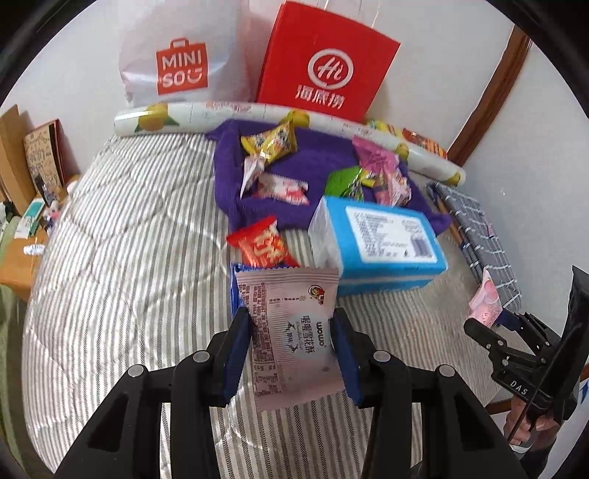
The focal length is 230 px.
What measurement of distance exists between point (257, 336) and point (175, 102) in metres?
0.388

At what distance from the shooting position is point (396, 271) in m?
0.204

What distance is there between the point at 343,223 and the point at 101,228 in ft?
0.894

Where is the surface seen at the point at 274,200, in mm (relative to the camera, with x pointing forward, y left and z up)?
(229, 17, 57)

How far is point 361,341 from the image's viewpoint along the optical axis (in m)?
0.087

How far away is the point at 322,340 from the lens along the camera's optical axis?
112mm

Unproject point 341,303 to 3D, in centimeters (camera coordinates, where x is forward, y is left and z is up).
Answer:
(22.8, -5.3, -5.0)

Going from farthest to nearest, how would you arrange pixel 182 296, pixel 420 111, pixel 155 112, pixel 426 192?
pixel 420 111, pixel 426 192, pixel 155 112, pixel 182 296

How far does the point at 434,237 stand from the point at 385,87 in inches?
17.92

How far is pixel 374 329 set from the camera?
0.220 meters

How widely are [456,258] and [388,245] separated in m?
0.252

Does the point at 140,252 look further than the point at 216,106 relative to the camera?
No

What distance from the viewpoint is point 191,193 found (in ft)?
0.844

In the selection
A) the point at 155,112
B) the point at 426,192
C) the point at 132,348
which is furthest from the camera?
the point at 426,192

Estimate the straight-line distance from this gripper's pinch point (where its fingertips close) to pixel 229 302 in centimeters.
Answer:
8.8

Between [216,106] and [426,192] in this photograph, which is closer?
[216,106]

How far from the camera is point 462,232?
1.190ft

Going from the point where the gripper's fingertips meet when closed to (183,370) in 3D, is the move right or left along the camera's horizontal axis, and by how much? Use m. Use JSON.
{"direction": "left", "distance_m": 0.038}

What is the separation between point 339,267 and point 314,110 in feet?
1.145

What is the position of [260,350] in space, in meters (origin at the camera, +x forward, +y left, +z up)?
(0.109, 0.016, -0.049)

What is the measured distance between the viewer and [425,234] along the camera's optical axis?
239mm

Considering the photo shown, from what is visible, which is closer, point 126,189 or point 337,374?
point 337,374

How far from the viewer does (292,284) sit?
11.8 cm

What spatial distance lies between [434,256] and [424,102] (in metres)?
0.551

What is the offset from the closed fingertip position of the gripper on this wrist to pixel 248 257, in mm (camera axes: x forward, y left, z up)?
(77, 39, 33)

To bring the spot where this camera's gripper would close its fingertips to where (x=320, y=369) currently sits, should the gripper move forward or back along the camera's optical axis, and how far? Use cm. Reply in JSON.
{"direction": "back", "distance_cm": 2.2}

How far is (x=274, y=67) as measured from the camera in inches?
11.50
